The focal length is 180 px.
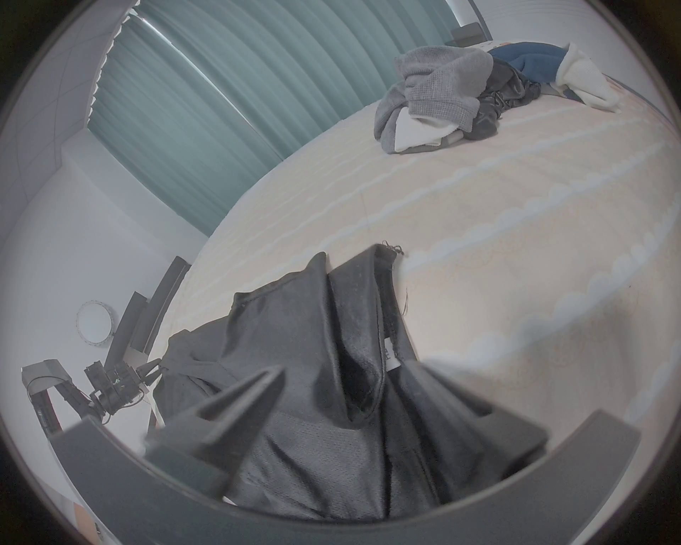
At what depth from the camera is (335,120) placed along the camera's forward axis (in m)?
1.09

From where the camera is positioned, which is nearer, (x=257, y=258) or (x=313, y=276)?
(x=313, y=276)

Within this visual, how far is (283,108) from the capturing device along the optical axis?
102.7 cm

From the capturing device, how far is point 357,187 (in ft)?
0.83

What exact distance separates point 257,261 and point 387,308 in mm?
260

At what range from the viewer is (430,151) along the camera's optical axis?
20.9 cm

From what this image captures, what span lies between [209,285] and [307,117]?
1.33 meters

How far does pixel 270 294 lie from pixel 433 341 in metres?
0.17

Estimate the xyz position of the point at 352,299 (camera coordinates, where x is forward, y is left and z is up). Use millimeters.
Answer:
(134, -9, -20)

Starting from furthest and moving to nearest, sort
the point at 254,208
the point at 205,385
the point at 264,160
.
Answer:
1. the point at 264,160
2. the point at 254,208
3. the point at 205,385

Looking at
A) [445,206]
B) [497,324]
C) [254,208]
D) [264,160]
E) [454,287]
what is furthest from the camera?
[264,160]

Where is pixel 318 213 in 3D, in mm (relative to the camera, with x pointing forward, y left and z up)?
(275, 33, 90)

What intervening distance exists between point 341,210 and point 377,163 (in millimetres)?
113

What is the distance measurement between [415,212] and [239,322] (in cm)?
23.4

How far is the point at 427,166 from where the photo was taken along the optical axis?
0.19 meters

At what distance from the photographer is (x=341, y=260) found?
0.18 m

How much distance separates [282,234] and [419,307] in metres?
0.27

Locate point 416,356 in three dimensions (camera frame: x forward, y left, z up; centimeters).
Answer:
(10.1, -4.7, -5.1)

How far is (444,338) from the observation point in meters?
0.10

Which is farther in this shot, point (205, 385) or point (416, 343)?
point (205, 385)

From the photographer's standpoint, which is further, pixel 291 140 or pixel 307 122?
pixel 291 140

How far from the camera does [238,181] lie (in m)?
1.54

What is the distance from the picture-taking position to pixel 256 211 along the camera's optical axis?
22.40 inches
